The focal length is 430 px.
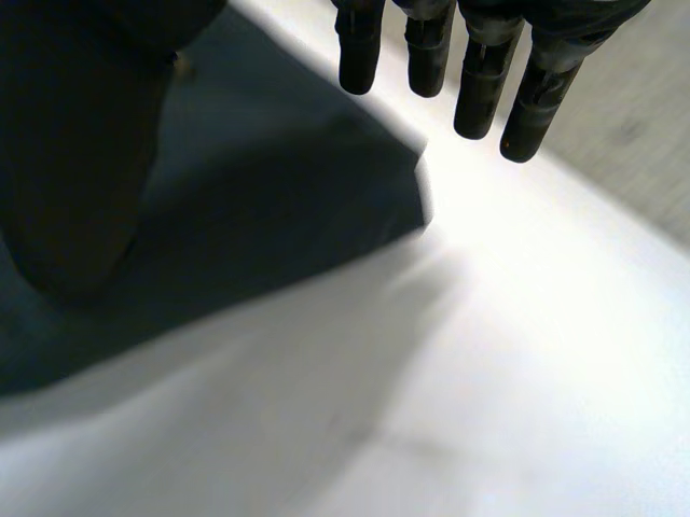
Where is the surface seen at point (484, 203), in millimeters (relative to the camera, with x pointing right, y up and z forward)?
(112, 41, 333)

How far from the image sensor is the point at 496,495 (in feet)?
0.491

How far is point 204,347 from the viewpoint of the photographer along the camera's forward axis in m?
0.146

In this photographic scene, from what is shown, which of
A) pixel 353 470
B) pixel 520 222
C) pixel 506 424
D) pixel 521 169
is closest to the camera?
pixel 353 470

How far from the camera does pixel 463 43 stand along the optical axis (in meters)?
0.577

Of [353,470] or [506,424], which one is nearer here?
[353,470]

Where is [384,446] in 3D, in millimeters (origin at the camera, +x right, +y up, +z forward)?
(15, -66, 146)

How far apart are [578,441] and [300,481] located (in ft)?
0.432

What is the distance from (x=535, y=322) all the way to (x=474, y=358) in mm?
64

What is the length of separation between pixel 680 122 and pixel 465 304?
0.430 m

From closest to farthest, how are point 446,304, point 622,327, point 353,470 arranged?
point 353,470
point 446,304
point 622,327

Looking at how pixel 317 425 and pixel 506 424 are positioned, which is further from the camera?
pixel 506 424

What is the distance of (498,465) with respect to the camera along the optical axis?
15.9 cm

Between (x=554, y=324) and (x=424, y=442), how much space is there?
0.443 feet

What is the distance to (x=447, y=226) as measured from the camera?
27.8cm

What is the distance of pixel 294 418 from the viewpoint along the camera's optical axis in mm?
141

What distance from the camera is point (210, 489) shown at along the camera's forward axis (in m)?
0.116

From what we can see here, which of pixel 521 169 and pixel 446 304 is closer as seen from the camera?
pixel 446 304

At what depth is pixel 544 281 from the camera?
0.279 m

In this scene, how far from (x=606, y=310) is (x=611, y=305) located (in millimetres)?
14

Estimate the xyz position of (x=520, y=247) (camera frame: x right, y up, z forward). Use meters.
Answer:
(0.127, 0.006, 0.302)

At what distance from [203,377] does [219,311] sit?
0.091 ft

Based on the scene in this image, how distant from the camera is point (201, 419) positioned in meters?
0.128
